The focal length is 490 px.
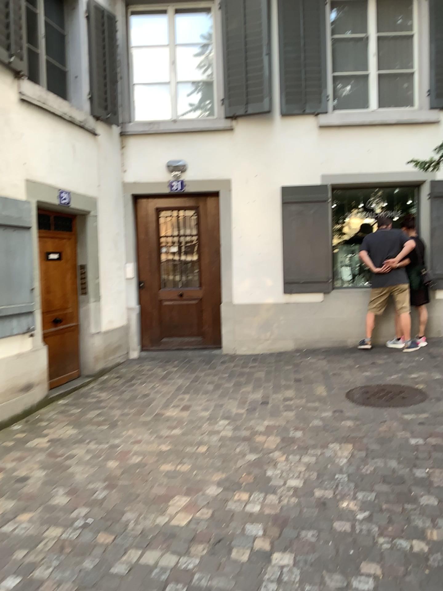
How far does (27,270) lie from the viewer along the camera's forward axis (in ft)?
14.5

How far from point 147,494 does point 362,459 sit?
4.60 feet

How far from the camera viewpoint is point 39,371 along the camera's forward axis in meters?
4.84

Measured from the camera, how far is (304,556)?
2.32 meters

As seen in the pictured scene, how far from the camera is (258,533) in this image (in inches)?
99.1

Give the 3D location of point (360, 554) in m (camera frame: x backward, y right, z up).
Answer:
(-2.32, 0.65, -1.23)

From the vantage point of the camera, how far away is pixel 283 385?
4.96 m

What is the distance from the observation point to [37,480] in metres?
3.21

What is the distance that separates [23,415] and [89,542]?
238 cm

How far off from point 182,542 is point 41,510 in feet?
3.00

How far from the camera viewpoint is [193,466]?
330cm

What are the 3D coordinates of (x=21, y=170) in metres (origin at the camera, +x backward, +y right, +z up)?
(-4.53, -1.85, 1.13)

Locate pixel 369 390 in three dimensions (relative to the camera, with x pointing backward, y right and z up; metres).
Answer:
(-4.57, 1.36, -0.89)

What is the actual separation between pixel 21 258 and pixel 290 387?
9.20 ft

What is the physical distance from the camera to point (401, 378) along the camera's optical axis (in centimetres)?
482

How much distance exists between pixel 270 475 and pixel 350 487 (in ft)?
1.64

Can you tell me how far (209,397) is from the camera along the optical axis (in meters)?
4.75

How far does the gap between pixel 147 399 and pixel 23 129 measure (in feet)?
9.29
